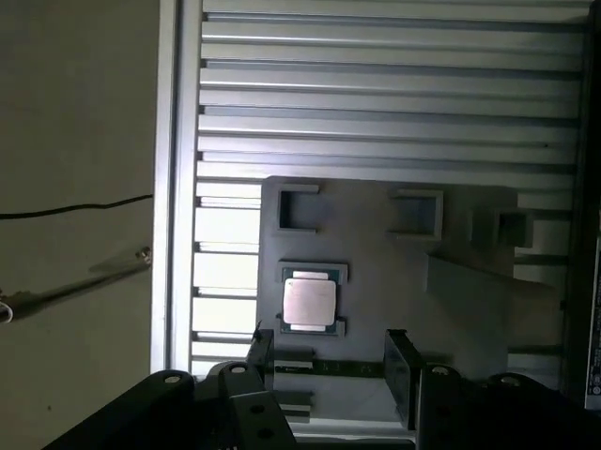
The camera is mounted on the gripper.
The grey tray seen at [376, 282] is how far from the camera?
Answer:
Close to 315 mm.
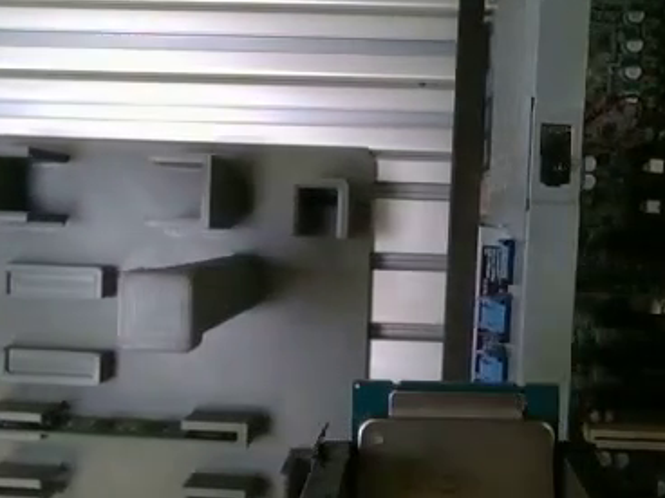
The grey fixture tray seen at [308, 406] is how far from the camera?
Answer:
Close to 401 mm.
